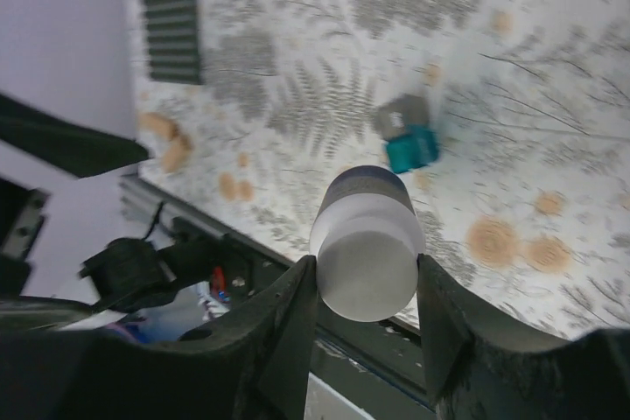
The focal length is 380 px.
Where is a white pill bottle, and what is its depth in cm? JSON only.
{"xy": [367, 238], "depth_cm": 13.6}
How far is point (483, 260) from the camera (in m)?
0.31
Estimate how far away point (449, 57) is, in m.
0.29
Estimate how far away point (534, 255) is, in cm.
28.4
